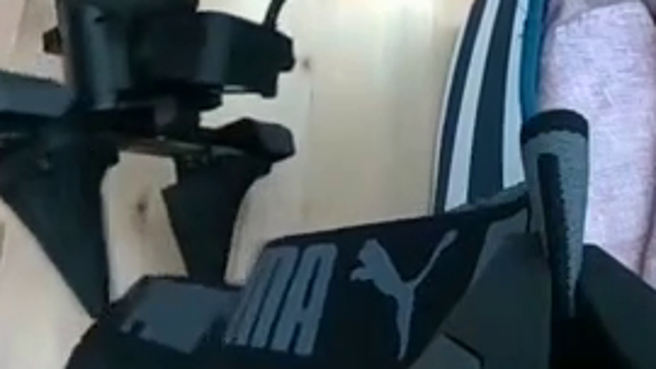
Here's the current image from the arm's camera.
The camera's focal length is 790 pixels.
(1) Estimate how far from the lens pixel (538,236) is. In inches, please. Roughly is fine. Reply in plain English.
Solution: From where the picture was taken, pixel (538,236) is about 4 inches away.
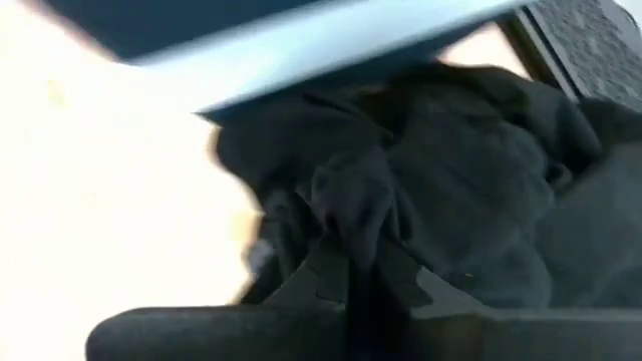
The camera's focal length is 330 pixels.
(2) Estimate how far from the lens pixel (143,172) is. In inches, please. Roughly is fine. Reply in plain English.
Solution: From where the picture was taken, pixel (143,172) is about 9 inches away.
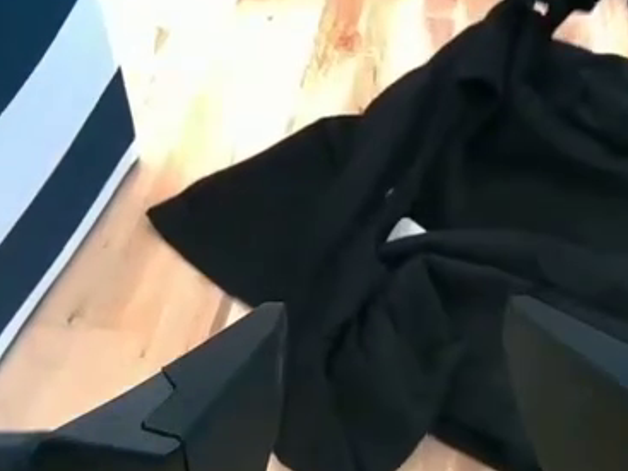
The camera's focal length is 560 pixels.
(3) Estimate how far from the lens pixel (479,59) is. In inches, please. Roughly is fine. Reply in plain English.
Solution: From where the picture was taken, pixel (479,59) is about 15 inches away.
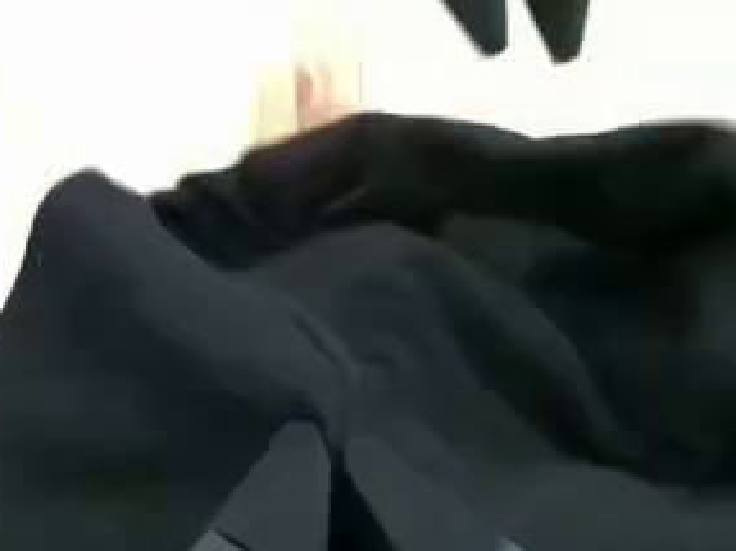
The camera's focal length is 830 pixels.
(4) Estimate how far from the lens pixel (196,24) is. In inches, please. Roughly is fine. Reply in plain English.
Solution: From where the picture was taken, pixel (196,24) is about 15 inches away.
